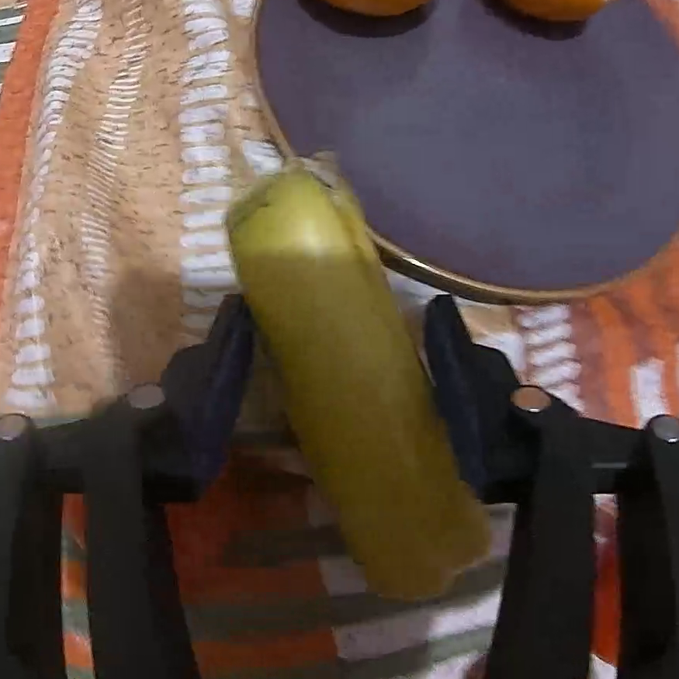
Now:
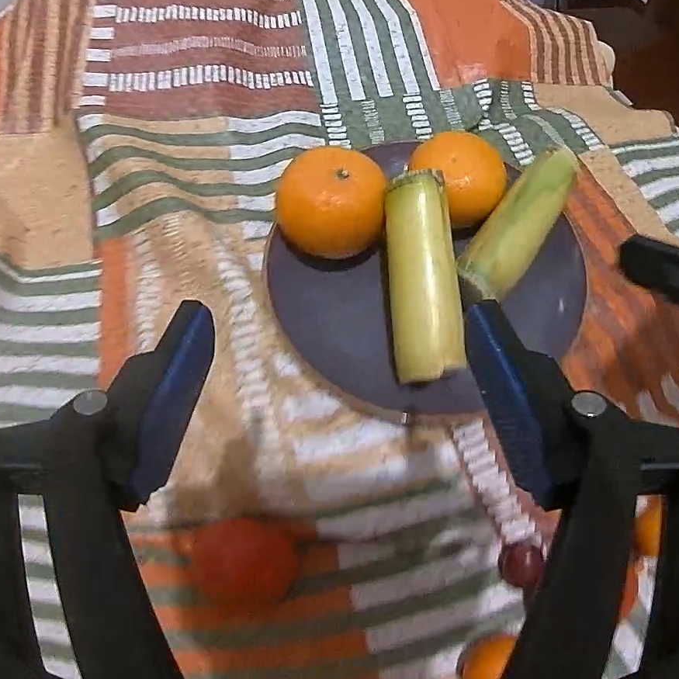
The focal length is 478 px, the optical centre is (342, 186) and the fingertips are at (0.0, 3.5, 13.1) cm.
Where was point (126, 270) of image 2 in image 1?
[56, 14]
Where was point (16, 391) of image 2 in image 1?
out of view
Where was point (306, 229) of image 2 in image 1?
out of view
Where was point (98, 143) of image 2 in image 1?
out of view
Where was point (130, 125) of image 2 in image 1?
out of view
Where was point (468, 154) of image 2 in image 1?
out of view
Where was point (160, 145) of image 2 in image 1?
out of view
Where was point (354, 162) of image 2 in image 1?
out of view
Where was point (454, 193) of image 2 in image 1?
out of view
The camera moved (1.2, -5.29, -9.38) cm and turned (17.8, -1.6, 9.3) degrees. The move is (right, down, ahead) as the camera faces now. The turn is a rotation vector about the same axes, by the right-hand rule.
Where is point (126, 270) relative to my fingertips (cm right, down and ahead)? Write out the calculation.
In image 1: (56, 14)
Lens distortion: too large to triangulate
Depth: about 28.3 cm
Right of the camera: about -14.0 cm
Down from the camera: about 5.4 cm
Offset = (right, down, depth) - fingertips = (-14.0, 5.4, 28.3) - (0.0, 3.5, 13.1) = (-14.0, 1.9, 15.2) cm
Between the fingers? no
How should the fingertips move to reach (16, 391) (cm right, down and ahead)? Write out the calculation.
In image 1: out of view, so can't triangulate
Depth: about 20.2 cm
Right of the camera: about -18.2 cm
Down from the camera: about 11.4 cm
Offset = (right, down, depth) - fingertips = (-18.2, 11.4, 20.2) - (0.0, 3.5, 13.1) = (-18.2, 7.9, 7.1) cm
Between the fingers? no
